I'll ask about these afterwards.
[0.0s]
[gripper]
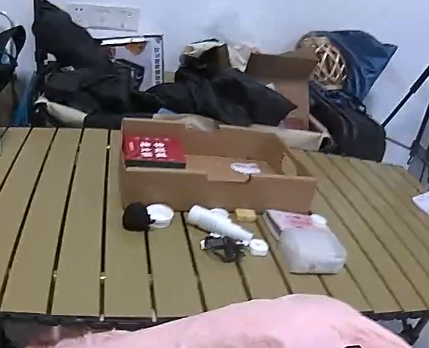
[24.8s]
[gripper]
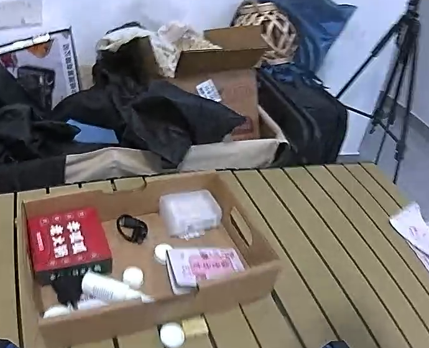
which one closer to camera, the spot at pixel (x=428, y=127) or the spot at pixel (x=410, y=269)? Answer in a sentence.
Of the spot at pixel (x=428, y=127) and the spot at pixel (x=410, y=269), the shallower in depth is the spot at pixel (x=410, y=269).
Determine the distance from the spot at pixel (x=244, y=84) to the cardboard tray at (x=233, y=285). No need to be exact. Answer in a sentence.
Between the spot at pixel (x=244, y=84) and the cardboard tray at (x=233, y=285), the distance is 56 cm.
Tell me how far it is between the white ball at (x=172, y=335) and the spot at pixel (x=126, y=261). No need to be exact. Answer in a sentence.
The white ball at (x=172, y=335) and the spot at pixel (x=126, y=261) are 14 cm apart.
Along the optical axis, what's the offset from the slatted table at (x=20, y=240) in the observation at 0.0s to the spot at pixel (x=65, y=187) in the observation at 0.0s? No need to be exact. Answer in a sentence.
The distance from the camera to the spot at pixel (x=65, y=187) in the observation at 0.0s minus the distance to the slatted table at (x=20, y=240) in the observation at 0.0s comes out to 13 cm.
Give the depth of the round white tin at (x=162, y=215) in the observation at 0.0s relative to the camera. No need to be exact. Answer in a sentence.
The round white tin at (x=162, y=215) in the observation at 0.0s sits 54 cm from the camera.
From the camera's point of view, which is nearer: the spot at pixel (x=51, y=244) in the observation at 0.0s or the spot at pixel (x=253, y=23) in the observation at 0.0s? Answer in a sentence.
Of the spot at pixel (x=253, y=23) in the observation at 0.0s and the spot at pixel (x=51, y=244) in the observation at 0.0s, the one nearer the lens is the spot at pixel (x=51, y=244) in the observation at 0.0s.
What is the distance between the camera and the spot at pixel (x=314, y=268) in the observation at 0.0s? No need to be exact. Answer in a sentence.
The distance between the lens and the spot at pixel (x=314, y=268) in the observation at 0.0s is 50 cm.
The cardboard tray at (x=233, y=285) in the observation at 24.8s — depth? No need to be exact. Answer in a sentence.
Measured from the camera, the cardboard tray at (x=233, y=285) in the observation at 24.8s is 45 cm away.
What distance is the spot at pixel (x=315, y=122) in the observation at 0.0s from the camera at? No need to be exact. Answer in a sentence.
The depth of the spot at pixel (x=315, y=122) in the observation at 0.0s is 109 cm.
